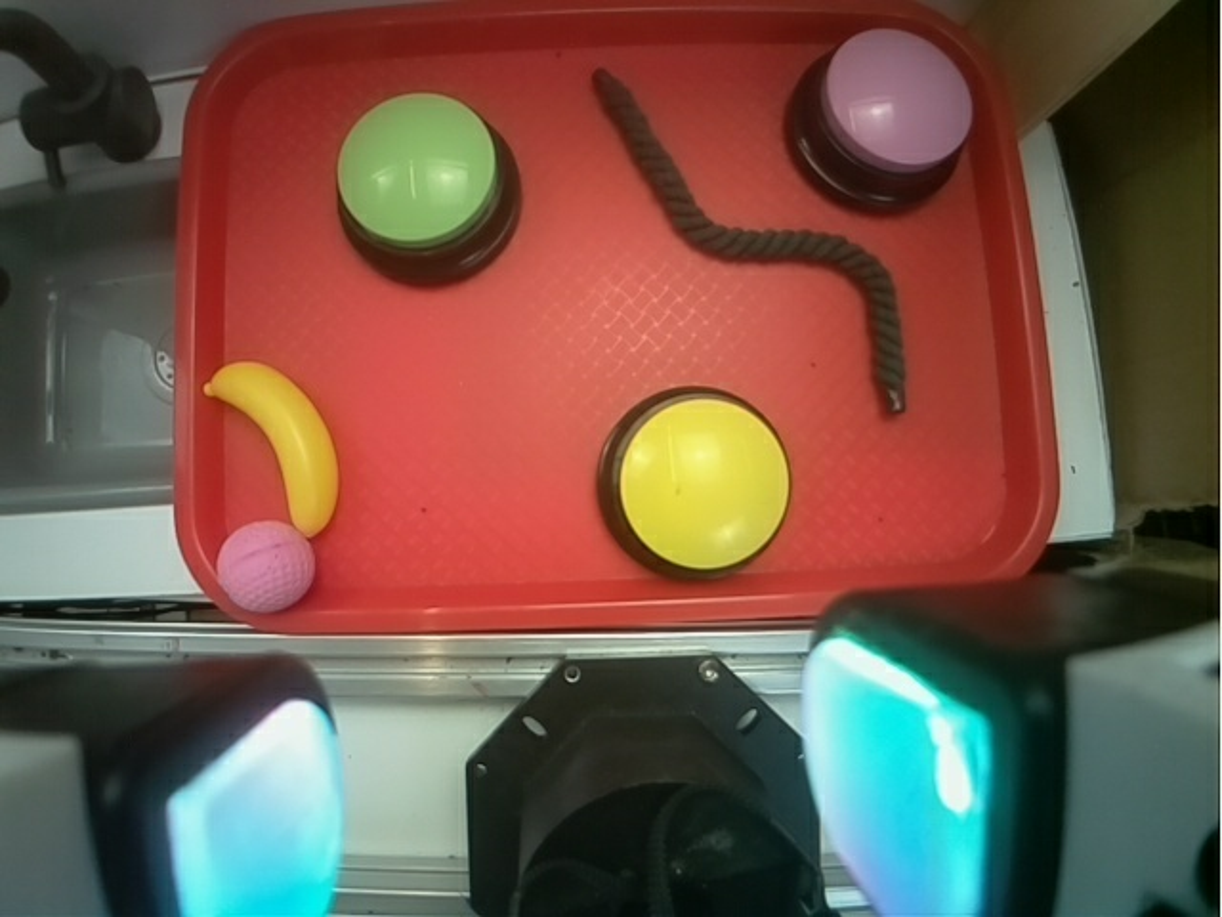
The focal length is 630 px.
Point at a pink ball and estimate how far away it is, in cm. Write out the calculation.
Location: (268, 566)
Endpoints: (216, 567), (314, 567)
Span in the image = 314 - 216 = 98 px
Physical span: about 4.2 cm
Distance = focal length * physical span / span in the image = 630 * 4.2 / 98 = 27.0 cm
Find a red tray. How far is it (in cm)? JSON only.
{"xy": [573, 574], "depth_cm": 29.4}
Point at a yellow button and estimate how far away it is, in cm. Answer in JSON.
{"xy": [699, 484], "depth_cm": 26.2}
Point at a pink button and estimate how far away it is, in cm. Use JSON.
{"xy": [883, 111], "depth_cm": 27.5}
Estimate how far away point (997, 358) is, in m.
0.301
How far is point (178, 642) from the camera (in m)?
0.291
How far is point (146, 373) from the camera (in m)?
0.305
